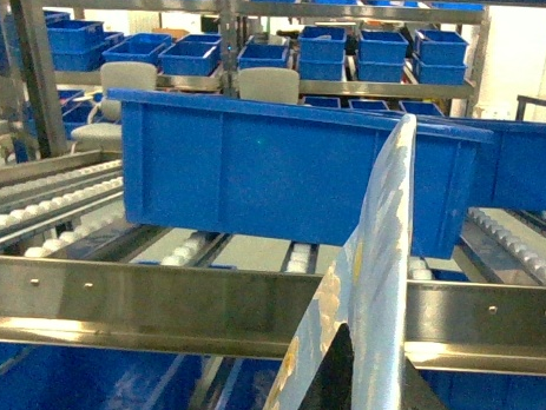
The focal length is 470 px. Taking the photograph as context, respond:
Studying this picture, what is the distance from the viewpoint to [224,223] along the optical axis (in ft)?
2.02

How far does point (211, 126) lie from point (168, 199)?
0.374 ft

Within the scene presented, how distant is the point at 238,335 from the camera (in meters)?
0.49

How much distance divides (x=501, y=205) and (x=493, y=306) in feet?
1.52

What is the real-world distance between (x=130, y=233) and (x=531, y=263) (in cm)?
56.6

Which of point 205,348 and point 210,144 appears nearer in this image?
point 205,348

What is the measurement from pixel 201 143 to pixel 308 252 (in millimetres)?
191

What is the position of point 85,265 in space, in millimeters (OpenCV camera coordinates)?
(-190, 63, 501)

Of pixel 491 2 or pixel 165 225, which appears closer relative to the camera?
pixel 165 225

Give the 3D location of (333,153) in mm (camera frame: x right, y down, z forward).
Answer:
(72, -60, 558)

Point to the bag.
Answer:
[376, 256]

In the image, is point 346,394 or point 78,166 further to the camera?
point 78,166

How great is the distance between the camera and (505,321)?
451 millimetres

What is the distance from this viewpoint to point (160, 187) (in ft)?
2.05

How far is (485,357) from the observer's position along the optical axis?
45.4 centimetres

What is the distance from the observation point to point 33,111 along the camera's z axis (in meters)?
1.23

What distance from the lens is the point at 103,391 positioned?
39.83 inches

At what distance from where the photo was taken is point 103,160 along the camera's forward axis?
1392 millimetres
